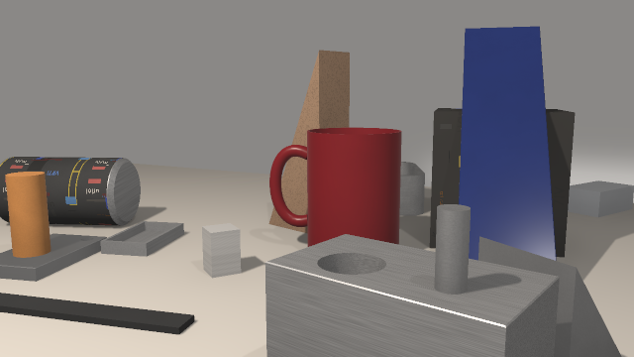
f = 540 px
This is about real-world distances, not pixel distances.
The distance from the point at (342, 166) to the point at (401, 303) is 21cm.
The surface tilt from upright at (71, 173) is 42°.
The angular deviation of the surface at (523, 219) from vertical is 43°.
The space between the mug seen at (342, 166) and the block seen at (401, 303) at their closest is 12cm.
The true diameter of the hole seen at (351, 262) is 3cm.
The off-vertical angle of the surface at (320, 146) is 0°.
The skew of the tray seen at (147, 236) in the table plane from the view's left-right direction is 79°.
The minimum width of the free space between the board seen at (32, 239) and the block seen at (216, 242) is 10cm.
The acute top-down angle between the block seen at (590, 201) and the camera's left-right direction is 34°.
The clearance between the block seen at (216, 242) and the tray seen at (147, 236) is 6cm.
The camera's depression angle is 9°.
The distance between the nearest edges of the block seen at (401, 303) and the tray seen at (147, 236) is 21cm.
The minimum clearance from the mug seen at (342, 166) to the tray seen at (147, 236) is 10cm.
